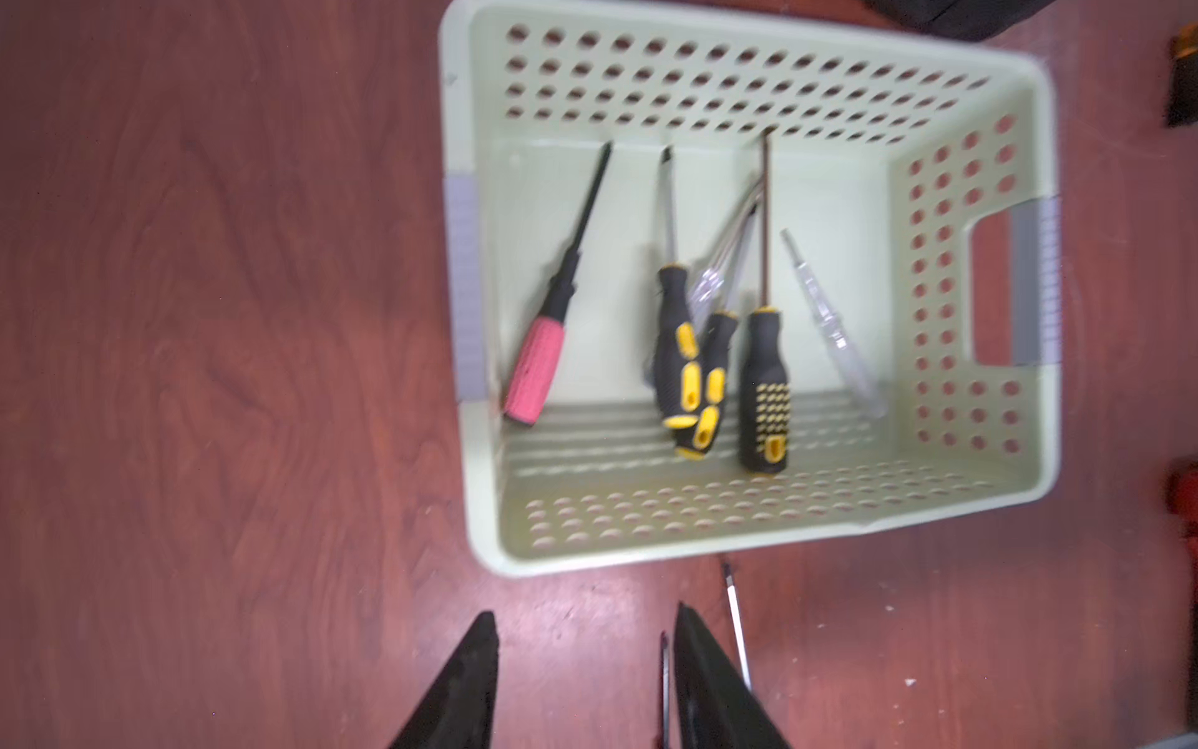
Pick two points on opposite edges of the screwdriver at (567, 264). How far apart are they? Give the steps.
True size ≈ 16.2 cm
Endpoints: (519, 421), (606, 143)
Size in the image = √((606 − 519)² + (421 − 143)²) = 291 px
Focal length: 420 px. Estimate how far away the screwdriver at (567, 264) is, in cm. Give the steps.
Distance from the camera = focal length × true size / size in the image = 420 × 16.2 / 291 = 23.4 cm
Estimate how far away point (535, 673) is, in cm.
24.9
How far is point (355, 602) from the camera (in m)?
0.229
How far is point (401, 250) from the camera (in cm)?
23.1
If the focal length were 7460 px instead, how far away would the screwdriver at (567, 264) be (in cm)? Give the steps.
Distance from the camera = focal length × true size / size in the image = 7460 × 16.2 / 291 = 415.3 cm
